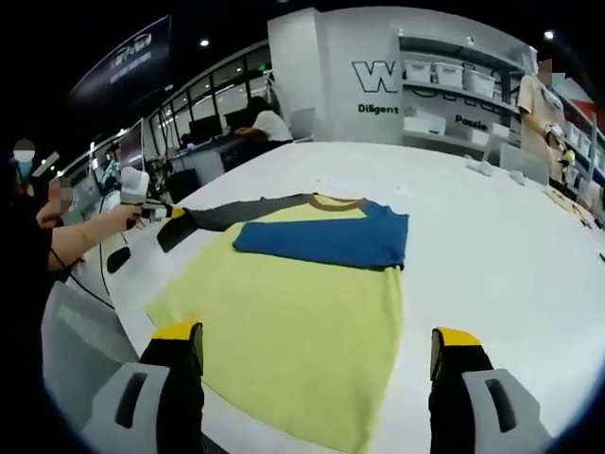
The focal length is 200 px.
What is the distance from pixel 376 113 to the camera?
2.140m

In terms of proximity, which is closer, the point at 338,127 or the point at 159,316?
the point at 159,316

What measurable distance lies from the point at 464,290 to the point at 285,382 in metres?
0.259

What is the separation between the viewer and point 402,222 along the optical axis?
348 millimetres

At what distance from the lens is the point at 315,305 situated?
0.787 ft

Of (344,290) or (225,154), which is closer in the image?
(344,290)

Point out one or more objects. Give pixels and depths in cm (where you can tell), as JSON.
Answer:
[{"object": "grey sleeve", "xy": [227, 216], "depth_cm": 45.6}, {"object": "white table", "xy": [492, 246]}, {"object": "yellow shirt", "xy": [293, 326], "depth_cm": 21.8}]

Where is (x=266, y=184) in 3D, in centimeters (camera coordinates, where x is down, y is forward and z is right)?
(-16.3, 59.7, -14.9)

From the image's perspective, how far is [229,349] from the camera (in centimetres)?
19.5

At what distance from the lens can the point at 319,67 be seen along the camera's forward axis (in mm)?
1768

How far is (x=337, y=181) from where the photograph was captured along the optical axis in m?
0.552

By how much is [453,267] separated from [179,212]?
1.882 feet

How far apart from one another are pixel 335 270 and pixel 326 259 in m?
0.023

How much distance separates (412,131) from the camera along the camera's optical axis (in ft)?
5.252

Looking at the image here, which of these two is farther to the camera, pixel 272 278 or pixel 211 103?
pixel 211 103

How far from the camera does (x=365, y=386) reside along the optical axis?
15.1cm

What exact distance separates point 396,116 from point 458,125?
2.805 ft

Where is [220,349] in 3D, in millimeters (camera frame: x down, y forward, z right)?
(136, 195, -112)
